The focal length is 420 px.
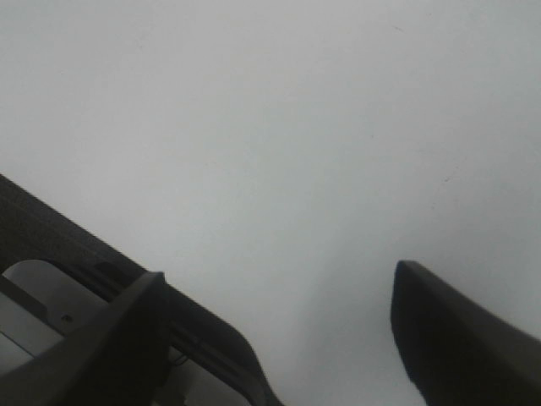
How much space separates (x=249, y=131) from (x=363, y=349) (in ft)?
0.555

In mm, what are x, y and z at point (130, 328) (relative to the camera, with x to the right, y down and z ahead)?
(-32, 33, 98)

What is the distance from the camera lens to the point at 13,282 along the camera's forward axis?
1.863ft

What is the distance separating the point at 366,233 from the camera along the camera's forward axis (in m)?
0.294

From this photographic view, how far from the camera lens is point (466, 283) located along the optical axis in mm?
285

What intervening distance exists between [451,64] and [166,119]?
21.5 cm

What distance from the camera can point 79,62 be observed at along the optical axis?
0.330 m

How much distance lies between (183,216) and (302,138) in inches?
4.05

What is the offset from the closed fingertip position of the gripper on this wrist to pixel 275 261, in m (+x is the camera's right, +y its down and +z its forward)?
(0.003, 0.021, 0.174)

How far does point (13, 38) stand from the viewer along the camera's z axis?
337mm

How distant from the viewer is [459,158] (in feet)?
0.985

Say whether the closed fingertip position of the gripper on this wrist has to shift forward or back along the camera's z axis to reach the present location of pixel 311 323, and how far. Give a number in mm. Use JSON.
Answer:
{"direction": "forward", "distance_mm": 164}

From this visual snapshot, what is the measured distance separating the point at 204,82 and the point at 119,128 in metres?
0.072

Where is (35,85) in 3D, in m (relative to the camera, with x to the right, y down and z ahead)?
(-0.182, -0.079, 0.329)

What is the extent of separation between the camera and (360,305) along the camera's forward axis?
285 mm

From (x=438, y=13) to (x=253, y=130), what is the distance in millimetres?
165

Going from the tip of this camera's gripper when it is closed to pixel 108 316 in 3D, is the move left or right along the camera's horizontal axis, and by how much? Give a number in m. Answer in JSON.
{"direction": "left", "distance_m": 0.035}

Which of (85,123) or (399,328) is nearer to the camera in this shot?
(399,328)

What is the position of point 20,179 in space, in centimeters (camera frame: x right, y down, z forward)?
(-18.5, -0.6, 31.6)

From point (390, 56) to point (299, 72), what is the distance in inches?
2.70

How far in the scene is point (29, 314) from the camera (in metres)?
0.493

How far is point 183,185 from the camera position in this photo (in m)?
0.308

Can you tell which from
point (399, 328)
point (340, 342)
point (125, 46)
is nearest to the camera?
point (399, 328)

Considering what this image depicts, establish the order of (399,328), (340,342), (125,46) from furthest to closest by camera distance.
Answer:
(125,46) → (340,342) → (399,328)

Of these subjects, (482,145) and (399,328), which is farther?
(482,145)

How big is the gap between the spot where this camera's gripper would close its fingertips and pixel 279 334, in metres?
0.178

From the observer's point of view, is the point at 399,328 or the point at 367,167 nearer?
the point at 399,328
